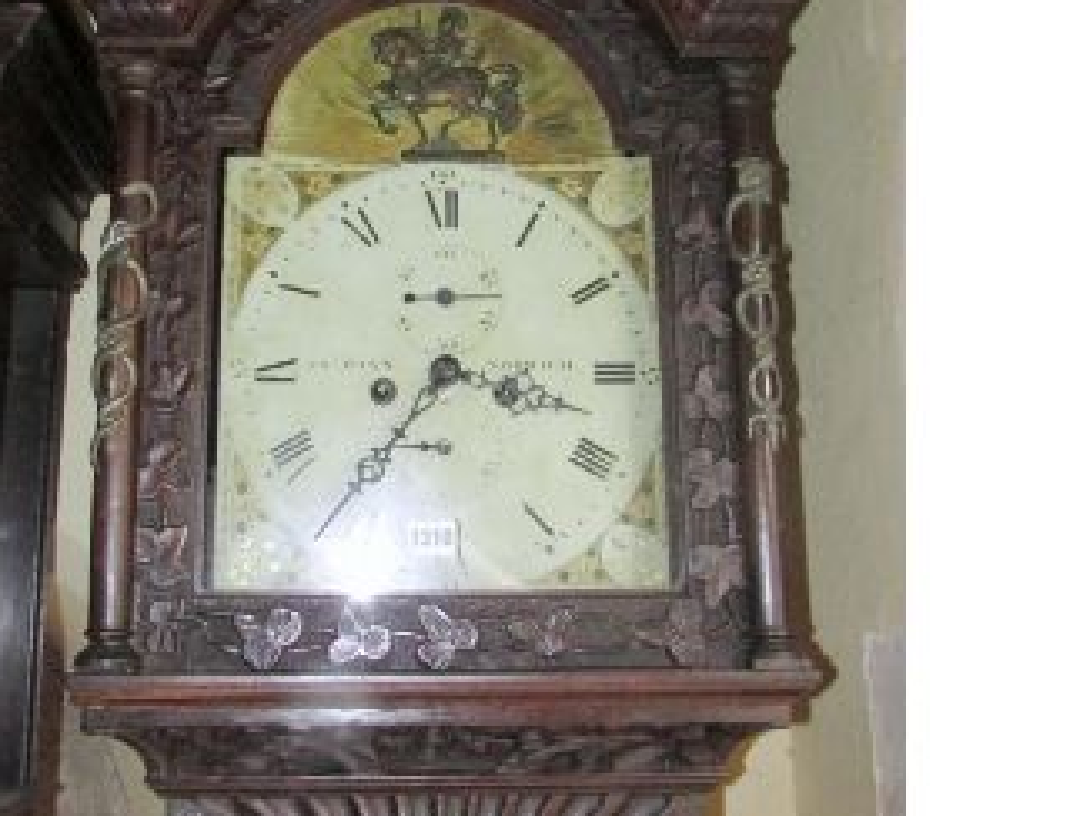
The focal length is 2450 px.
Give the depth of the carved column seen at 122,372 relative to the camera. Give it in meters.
1.80
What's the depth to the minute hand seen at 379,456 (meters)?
1.83
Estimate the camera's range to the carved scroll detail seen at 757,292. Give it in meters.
1.82
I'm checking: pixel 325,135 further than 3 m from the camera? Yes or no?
no
